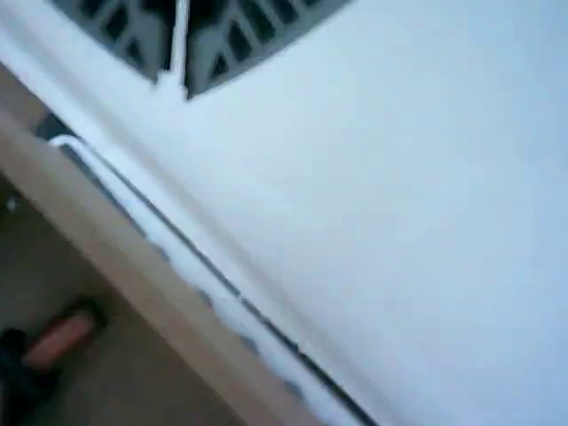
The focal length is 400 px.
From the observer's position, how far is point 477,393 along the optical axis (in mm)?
257

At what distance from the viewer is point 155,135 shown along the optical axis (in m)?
0.229

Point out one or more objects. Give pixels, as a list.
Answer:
- box (107, 267)

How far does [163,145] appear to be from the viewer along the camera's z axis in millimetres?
230

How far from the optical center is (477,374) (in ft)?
0.846
